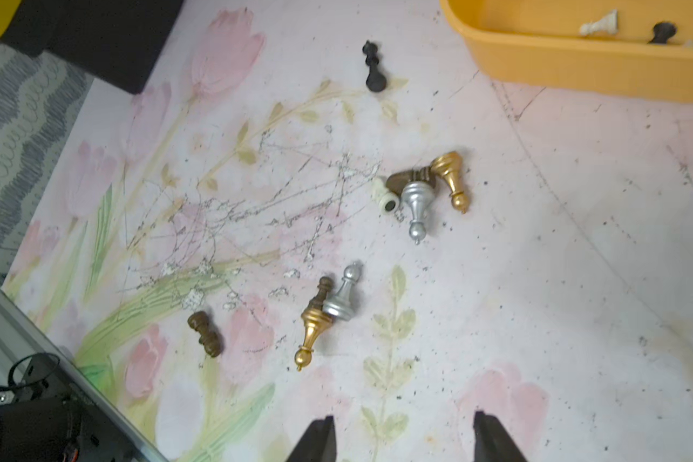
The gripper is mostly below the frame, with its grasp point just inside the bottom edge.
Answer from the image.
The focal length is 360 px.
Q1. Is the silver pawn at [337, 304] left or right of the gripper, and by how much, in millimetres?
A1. For the silver pawn at [337, 304]: 47mm left.

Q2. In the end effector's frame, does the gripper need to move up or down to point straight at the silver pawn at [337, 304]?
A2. You'd move down.

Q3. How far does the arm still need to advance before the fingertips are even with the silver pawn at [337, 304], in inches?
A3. 6.2in ahead.

